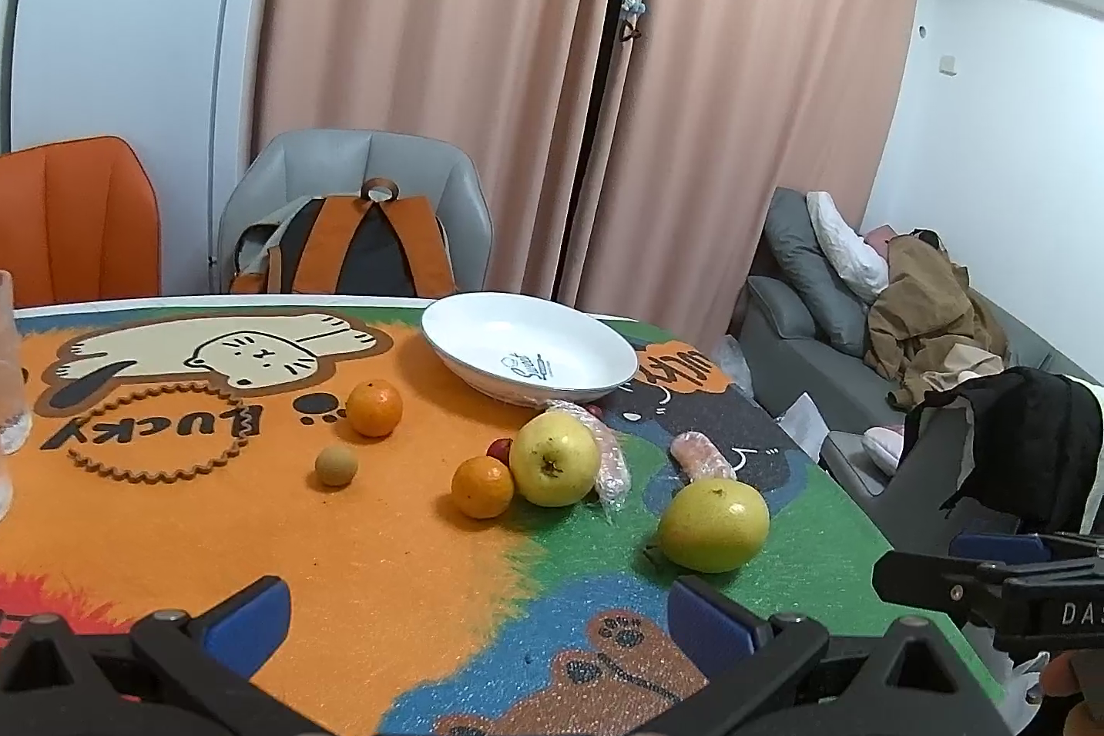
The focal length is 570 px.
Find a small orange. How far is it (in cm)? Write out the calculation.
Location: (481, 488)
Edges: (482, 455), (482, 519)
Size in pixels = 519 - 455 = 64 px
Physical size ~ 3.9 cm
Distance = focal length * physical size / size in pixels = 570 * 3.9 / 64 = 34.7 cm
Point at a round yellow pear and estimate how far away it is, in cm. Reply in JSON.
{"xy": [716, 523], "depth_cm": 32.7}
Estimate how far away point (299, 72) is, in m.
1.267
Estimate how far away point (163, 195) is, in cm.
96.1
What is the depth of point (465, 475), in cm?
35.2
